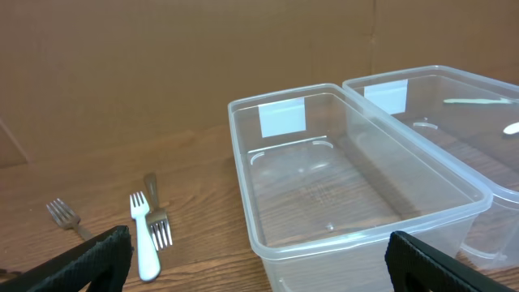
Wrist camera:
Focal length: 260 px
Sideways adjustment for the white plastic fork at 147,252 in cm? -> 13.2 centimetres to the left
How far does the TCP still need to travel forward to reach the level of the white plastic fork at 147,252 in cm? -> 14.9 centimetres
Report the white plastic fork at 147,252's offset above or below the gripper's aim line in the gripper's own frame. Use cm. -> 17.3 centimetres down
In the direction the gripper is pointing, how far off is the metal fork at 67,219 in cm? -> 22.5 centimetres
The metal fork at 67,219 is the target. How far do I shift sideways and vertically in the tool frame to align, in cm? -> 28.2 centimetres to the left, then 19.1 centimetres down
